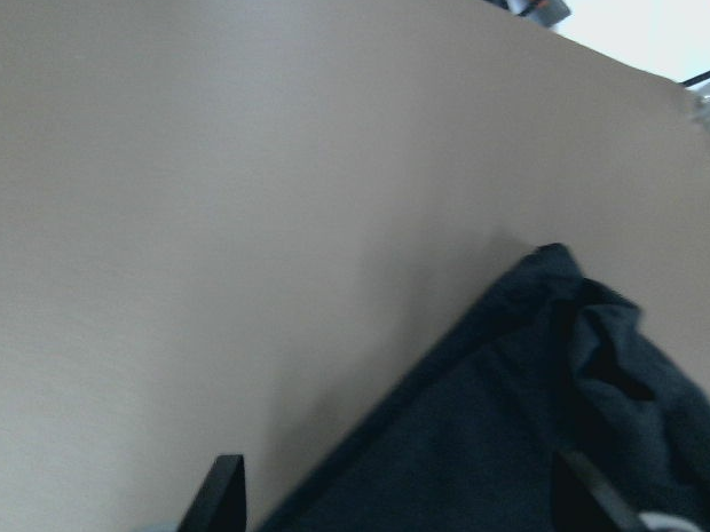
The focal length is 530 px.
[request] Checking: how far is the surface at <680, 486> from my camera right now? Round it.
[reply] 29 cm
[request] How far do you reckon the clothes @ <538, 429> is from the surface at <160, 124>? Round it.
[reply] 25 cm
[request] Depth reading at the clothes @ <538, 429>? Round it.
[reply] 28 cm
